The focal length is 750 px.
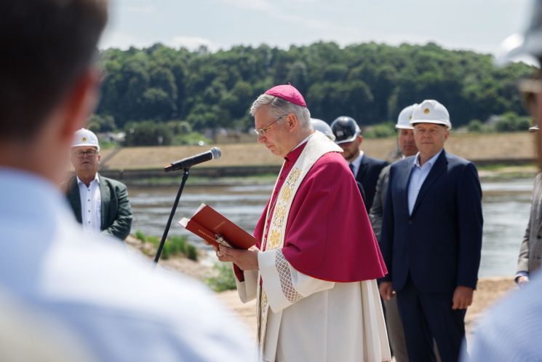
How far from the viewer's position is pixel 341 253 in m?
4.59

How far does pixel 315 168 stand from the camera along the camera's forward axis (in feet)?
15.7

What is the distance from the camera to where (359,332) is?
185 inches

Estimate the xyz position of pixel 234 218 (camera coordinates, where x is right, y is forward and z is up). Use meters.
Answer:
(-1.17, 24.29, -1.19)

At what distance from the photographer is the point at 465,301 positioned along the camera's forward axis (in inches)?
218

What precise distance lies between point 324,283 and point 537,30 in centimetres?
356

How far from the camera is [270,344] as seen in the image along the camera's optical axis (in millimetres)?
4769

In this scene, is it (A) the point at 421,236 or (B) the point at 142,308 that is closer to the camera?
(B) the point at 142,308

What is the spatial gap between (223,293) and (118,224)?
490 centimetres

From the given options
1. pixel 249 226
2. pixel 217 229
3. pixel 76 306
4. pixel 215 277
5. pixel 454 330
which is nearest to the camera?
pixel 76 306

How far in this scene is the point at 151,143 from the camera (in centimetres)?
6840

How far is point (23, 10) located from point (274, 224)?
416cm

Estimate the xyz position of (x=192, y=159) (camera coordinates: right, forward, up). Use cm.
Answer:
(-51, 493, 14)

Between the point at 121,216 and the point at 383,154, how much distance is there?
1633 inches

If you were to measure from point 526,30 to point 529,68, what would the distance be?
677 millimetres

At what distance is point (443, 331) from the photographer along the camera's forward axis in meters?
5.60

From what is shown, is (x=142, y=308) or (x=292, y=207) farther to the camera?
(x=292, y=207)

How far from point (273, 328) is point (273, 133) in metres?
1.26

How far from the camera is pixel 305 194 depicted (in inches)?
187

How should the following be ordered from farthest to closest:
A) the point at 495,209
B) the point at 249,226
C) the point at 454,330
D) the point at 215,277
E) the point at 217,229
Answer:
the point at 495,209, the point at 249,226, the point at 215,277, the point at 454,330, the point at 217,229

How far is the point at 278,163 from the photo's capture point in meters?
54.7

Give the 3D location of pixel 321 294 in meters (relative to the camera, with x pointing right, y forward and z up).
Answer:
(0.31, 4.69, -0.70)
